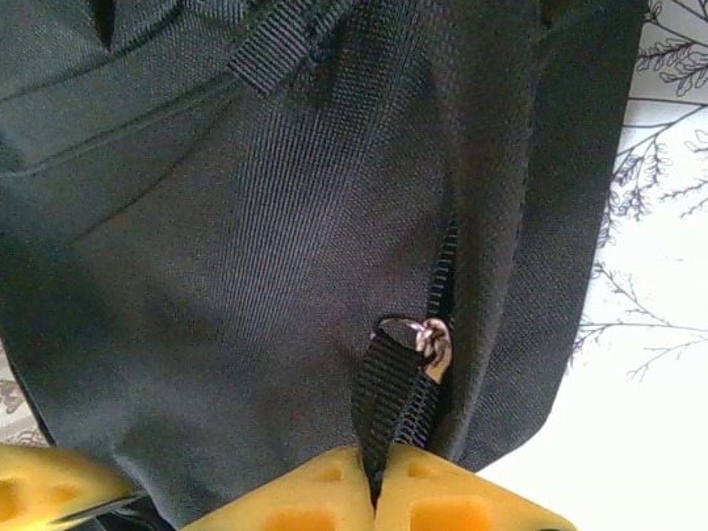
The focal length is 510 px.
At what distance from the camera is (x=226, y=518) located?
66 mm

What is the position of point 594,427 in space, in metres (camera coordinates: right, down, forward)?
(0.087, 0.059, 0.182)

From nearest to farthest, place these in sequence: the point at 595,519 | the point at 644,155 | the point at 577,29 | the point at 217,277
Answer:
the point at 577,29
the point at 644,155
the point at 217,277
the point at 595,519

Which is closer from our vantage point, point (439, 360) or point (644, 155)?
point (439, 360)

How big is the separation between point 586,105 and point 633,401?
0.100 meters

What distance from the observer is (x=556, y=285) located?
5.97 inches

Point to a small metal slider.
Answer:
[431, 341]

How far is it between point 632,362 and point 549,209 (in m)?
0.066

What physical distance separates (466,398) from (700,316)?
0.304 feet

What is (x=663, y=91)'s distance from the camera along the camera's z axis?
139 mm

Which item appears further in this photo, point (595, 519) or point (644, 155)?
point (595, 519)

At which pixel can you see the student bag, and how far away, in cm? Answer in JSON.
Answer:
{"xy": [205, 225], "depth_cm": 16.6}

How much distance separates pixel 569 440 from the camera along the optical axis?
191 millimetres

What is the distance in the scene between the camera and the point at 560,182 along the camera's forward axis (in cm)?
13.9

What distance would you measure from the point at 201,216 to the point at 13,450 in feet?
0.283

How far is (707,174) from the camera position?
0.137 meters

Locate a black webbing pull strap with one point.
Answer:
(386,396)

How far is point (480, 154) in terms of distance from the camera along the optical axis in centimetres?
8.9

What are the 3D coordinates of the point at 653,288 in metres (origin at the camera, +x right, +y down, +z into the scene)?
(0.092, 0.007, 0.155)

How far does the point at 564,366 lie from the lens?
0.550 ft
